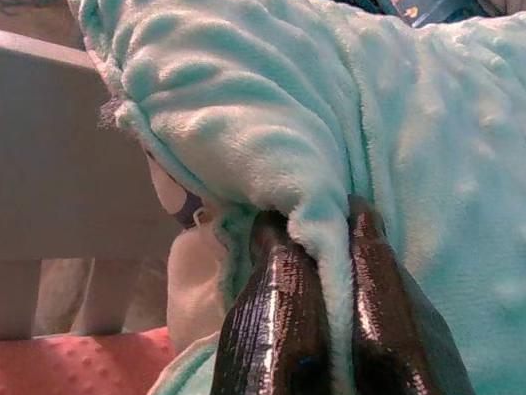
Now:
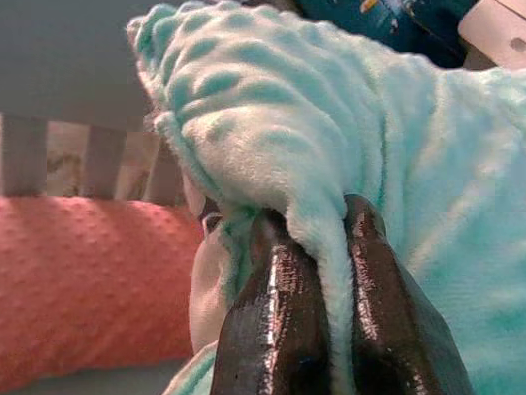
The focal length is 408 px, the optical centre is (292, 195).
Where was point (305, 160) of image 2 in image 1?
moved
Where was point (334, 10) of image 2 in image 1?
hidden
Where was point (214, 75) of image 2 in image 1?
moved
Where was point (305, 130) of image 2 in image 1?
moved
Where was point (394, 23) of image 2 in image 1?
hidden
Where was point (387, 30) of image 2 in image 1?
hidden
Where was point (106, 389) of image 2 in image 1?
out of view
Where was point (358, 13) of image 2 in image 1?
hidden
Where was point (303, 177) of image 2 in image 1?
moved
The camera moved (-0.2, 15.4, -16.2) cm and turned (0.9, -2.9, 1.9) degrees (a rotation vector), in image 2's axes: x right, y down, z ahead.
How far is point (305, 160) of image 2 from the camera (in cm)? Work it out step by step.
Same point in image 1: it moved, so can't triangulate
Depth ≈ 8.5 cm
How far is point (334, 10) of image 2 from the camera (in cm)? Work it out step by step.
Same point in image 1: hidden, so can't triangulate
Depth ≈ 97.9 cm
